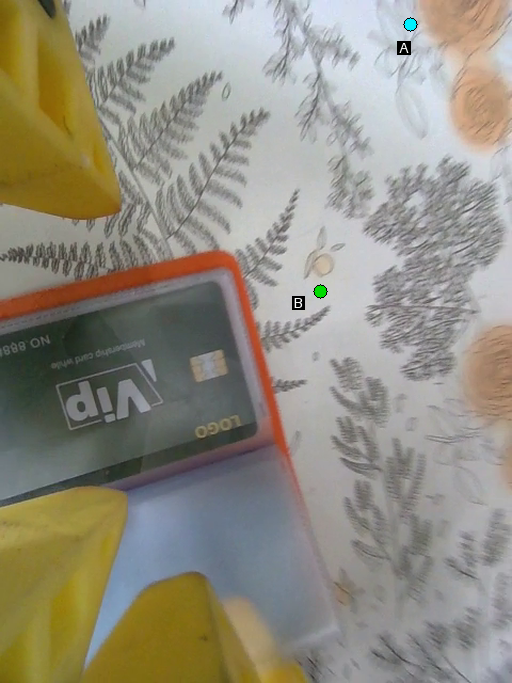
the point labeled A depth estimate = 15.2 centimetres
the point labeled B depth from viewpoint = 15.3 centimetres
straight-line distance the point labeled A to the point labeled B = 10.4 centimetres
